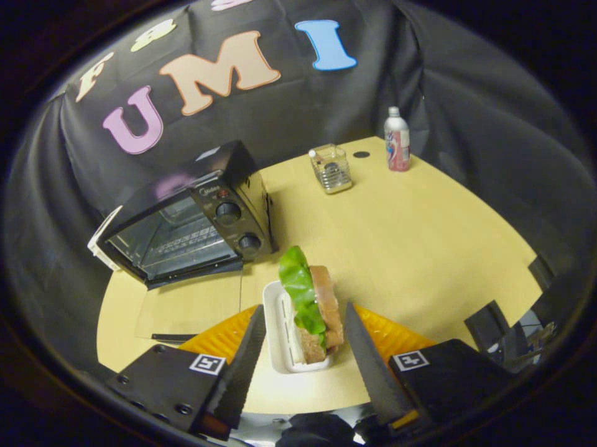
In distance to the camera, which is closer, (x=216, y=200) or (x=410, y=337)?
(x=410, y=337)

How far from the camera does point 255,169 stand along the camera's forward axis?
0.445 metres

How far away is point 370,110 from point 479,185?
1.929 ft

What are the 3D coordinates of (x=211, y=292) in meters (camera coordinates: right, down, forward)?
(-0.164, 0.145, 0.337)

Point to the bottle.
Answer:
(397, 139)

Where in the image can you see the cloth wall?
[464,124]

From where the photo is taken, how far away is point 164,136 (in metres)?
0.585

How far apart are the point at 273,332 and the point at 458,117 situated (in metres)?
0.986

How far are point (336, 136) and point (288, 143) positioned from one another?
0.601ft

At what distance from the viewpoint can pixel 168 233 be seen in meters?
0.494

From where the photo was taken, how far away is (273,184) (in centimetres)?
57.8

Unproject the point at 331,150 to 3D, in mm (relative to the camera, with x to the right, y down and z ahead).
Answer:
(79, -204, 462)

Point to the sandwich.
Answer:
(312, 304)

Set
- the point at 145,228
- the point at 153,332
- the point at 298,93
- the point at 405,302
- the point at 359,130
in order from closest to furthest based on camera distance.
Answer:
the point at 405,302 → the point at 153,332 → the point at 145,228 → the point at 298,93 → the point at 359,130

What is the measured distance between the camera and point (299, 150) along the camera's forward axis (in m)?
0.730

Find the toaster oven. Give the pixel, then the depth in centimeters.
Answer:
[191, 217], 50.5 centimeters

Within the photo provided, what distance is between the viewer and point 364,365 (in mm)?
79

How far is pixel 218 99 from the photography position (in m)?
0.531

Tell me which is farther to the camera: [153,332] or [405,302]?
[153,332]

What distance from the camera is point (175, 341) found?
258 millimetres

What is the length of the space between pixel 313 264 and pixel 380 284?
0.115 meters
